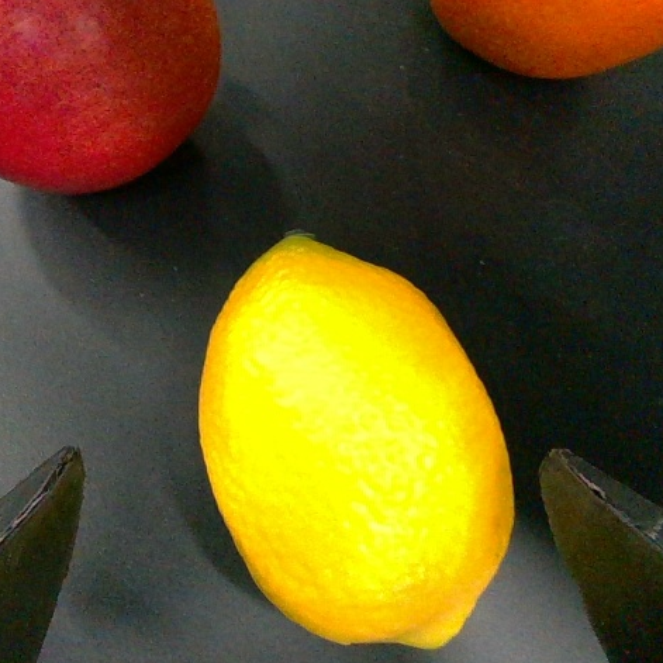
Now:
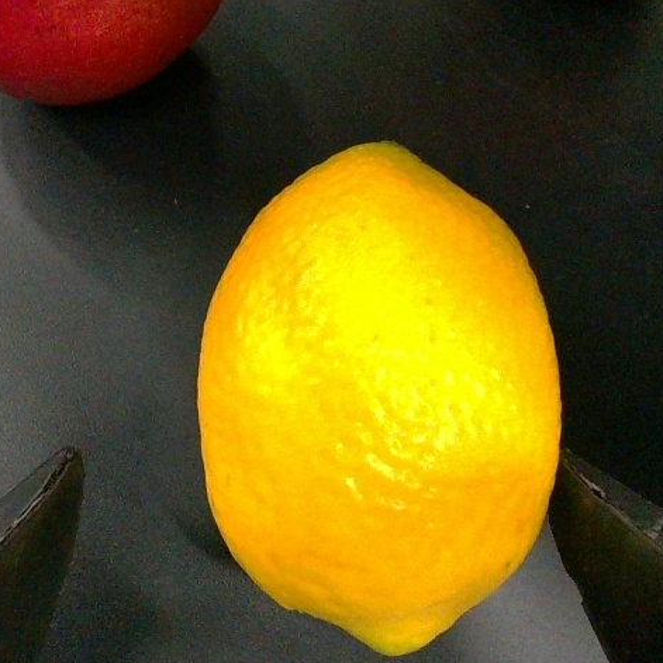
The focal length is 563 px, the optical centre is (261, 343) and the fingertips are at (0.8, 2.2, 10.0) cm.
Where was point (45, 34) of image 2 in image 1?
[64, 153]
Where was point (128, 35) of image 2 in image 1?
[130, 148]
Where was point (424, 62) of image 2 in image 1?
[387, 140]
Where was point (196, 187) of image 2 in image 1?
[193, 255]
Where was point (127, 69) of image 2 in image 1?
[130, 169]
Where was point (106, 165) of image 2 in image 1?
[115, 238]
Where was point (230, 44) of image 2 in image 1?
[221, 133]
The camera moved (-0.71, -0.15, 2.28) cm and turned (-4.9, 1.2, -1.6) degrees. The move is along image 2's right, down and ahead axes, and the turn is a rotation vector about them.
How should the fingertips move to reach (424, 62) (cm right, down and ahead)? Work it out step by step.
Same point in image 1: (387, 140)
Lens distortion: small
Corrected for the turn = (387, 140) rotated by (4.9, -1.2, 1.6) degrees = (385, 88)
Disparity in x = 385 - 424 = -39 px
Pixels from centre = 385 - 261 = 124 px
Depth = (focal length * move right - pixels from centre * move ahead) / disparity = (563 * (-0.71) - 124 * 2.28) / (-39) = (-399.73 - 282.72) / (-39) = -682.45 / (-39) = 17.5 cm
Right of the camera = (x - centre x) * depth / focal length = (424 - 261) * 17.5 / 563 = 5.1 cm
Down from the camera = (y - centre y) * depth / focal length = (62 - 343) * 17.5 / 563 = -8.7 cm
From the fingertips = (right, down, depth) - fingertips = (5.1, -8.7, 17.5) - (0.8, 2.2, 10.0) = (4.3, -10.9, 7.5) cm
Is that point where the fingertips would close? no
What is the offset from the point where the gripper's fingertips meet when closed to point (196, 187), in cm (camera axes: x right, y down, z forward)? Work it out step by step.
Same point in image 1: (193, 255)
Lens distortion: small
Corrected for the turn = (193, 255) rotated by (4.9, -1.2, 1.6) degrees = (183, 202)
Disparity in y = 202 - 187 = 15 px
Pixels from centre = 202 - 343 = -141 px
Depth = (focal length * move down - pixels from centre * move ahead) / disparity = (563 * (-0.15) - (-141) * 2.28) / 15 = (-84.45 - (-321.48)) / 15 = 237.03 / 15 = 15.8 cm
Right of the camera = (x - centre x) * depth / focal length = (196 - 261) * 15.8 / 563 = -1.8 cm
Down from the camera = (y - centre y) * depth / focal length = (187 - 343) * 15.8 / 563 = -4.4 cm
From the fingertips = (right, down, depth) - fingertips = (-1.8, -4.4, 15.8) - (0.8, 2.2, 10.0) = (-2.6, -6.6, 5.8) cm
Is that point where the fingertips would close? no
